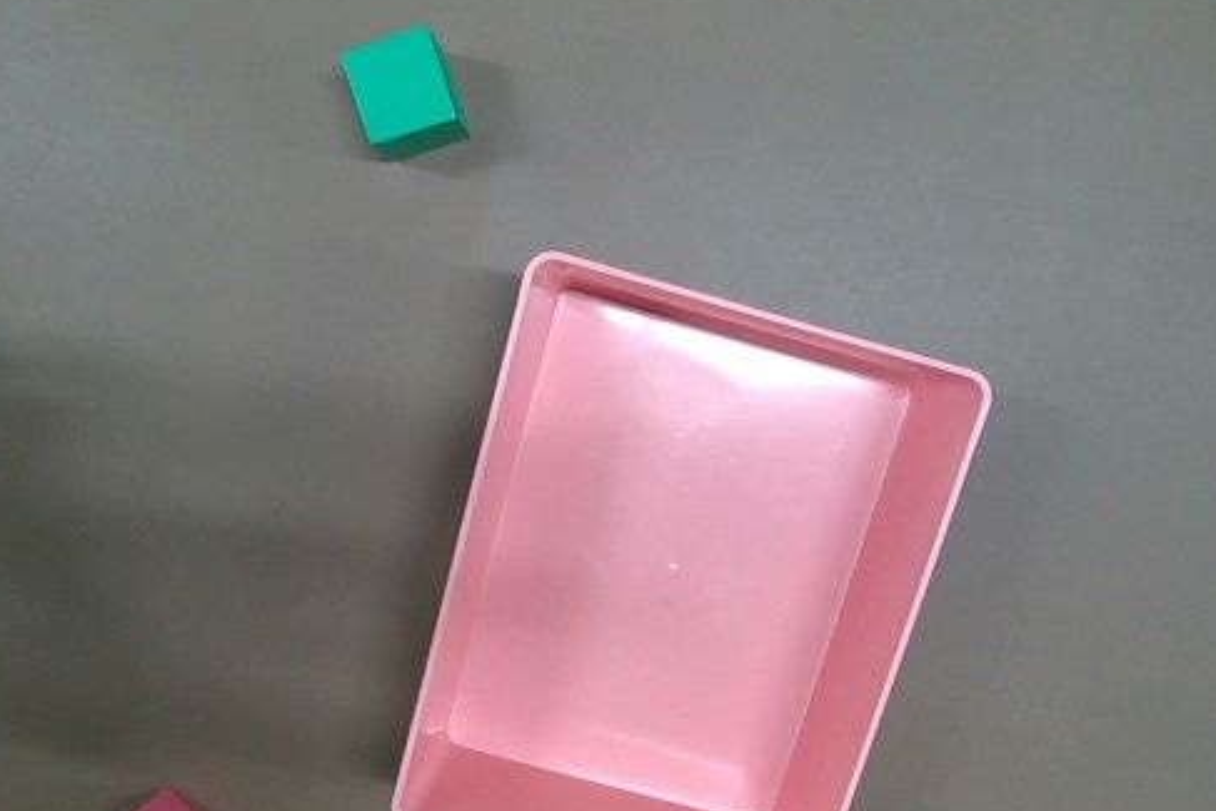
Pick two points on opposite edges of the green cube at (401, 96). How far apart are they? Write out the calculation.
Actual size ≈ 5.1 cm
Edge pixels: (357, 112), (449, 80)
Apparent size = √((449 − 357)² + (112 − 80)²) = 97 px
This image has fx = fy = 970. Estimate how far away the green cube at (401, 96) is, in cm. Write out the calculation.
Distance = focal length × actual size / apparent size = 970 × 5.1 / 97 = 51.0 cm
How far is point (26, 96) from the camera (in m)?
0.553
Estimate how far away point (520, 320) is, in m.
0.478
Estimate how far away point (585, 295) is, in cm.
56.7
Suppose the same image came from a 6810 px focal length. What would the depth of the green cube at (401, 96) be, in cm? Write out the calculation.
Distance = focal length × actual size / apparent size = 6810 × 5.1 / 97 = 358.1 cm
